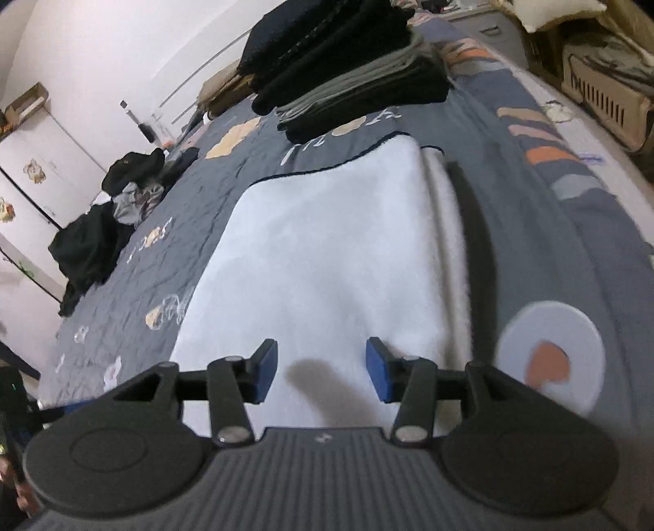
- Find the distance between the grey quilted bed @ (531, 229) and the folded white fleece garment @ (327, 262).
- roughly 13.3 cm
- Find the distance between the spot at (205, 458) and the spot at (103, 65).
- roughly 261.9 cm
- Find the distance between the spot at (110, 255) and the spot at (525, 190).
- roughly 101.4 cm
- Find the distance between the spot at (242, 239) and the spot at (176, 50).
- roughly 193.1 cm
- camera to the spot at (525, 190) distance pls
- roughly 17.6 cm
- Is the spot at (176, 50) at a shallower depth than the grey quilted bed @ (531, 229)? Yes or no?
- no
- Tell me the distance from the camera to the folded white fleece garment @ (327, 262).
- roughly 18.1 cm
